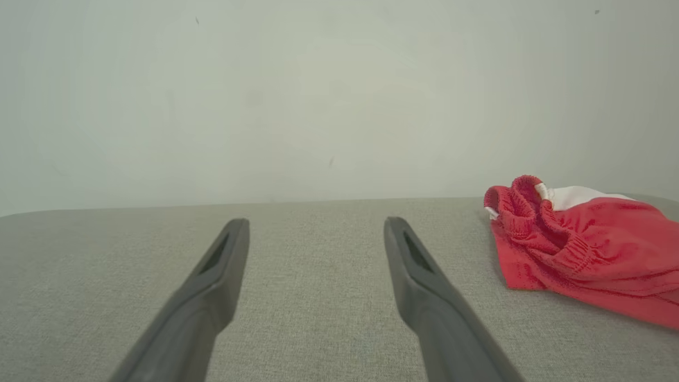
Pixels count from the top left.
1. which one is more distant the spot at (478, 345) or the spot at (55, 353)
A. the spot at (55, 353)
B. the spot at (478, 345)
A
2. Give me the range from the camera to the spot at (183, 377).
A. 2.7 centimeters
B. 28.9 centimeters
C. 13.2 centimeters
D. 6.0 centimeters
D
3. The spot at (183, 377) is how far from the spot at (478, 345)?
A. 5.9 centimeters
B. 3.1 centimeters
A
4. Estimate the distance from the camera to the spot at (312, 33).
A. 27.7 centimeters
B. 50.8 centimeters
B
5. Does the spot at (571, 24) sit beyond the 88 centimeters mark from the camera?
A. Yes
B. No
B
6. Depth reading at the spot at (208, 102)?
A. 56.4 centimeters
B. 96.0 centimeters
A
